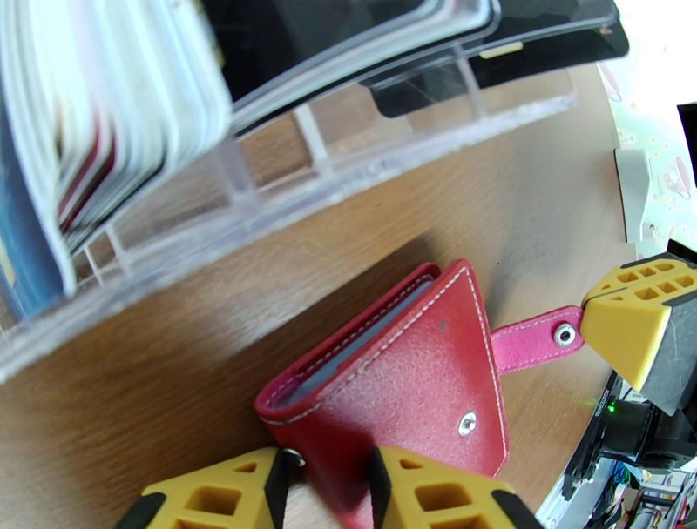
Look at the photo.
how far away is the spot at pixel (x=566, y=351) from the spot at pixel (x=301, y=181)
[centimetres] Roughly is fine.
about 12cm
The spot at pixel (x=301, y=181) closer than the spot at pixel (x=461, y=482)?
no
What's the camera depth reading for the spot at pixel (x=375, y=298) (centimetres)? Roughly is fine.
about 10cm
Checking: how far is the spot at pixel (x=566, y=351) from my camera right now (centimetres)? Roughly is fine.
about 12cm
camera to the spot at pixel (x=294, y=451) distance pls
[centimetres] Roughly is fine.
about 8cm
